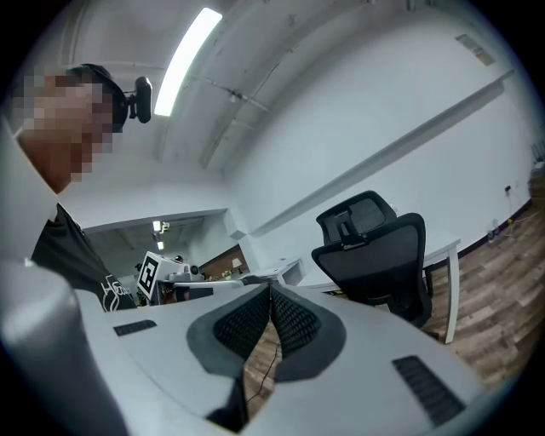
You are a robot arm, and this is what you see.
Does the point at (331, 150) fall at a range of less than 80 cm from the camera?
no
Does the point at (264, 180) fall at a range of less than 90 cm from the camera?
no
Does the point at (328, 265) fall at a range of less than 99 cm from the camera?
yes
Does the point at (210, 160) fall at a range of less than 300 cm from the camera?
yes
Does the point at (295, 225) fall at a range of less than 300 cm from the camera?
yes
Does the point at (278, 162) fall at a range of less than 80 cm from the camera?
no
